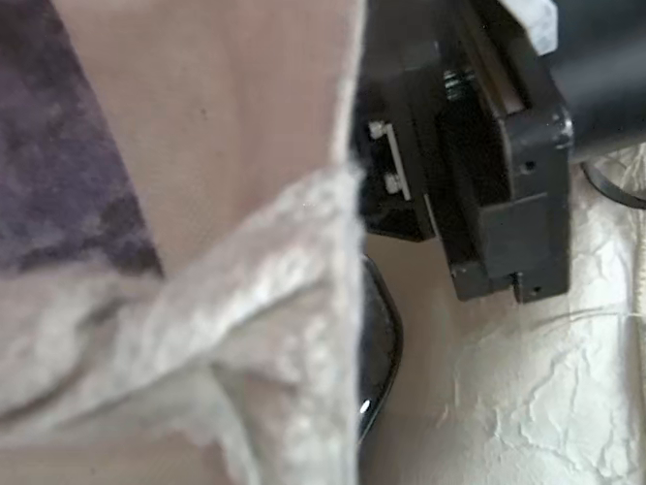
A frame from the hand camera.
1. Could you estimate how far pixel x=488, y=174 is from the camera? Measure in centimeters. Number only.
15.2
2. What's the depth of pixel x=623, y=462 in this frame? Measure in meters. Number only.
0.232
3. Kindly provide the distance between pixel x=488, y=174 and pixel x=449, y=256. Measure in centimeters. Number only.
2.9
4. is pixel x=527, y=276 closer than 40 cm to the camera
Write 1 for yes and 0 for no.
1
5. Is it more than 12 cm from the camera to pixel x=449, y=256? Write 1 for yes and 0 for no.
1
